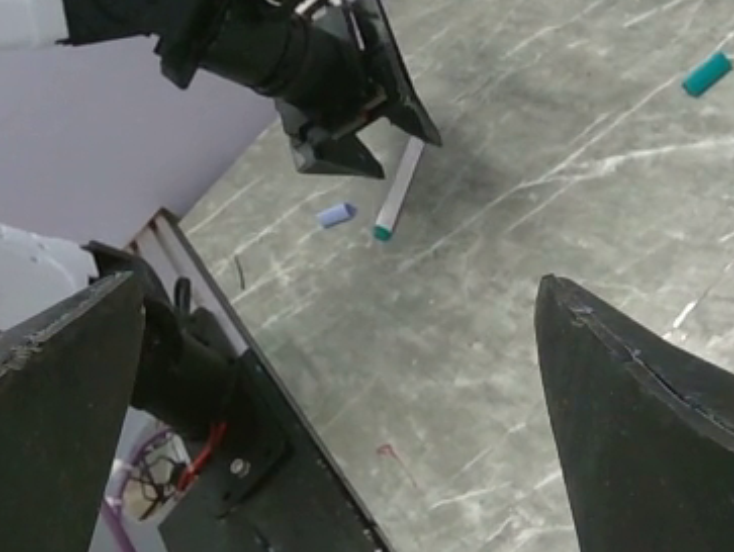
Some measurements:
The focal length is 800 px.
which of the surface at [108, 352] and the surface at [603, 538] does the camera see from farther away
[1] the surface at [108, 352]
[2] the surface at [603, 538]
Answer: 1
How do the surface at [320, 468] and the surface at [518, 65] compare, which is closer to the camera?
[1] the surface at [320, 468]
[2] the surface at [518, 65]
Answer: 1
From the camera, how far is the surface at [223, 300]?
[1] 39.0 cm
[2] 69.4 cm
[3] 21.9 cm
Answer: 2
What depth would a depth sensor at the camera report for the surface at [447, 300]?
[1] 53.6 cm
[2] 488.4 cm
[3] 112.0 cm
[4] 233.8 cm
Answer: 1
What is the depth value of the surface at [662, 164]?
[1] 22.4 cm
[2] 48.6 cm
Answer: 2
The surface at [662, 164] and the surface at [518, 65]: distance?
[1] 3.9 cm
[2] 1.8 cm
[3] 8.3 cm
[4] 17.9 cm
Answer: 4
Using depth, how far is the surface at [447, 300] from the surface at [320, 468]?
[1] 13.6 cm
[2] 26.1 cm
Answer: 1
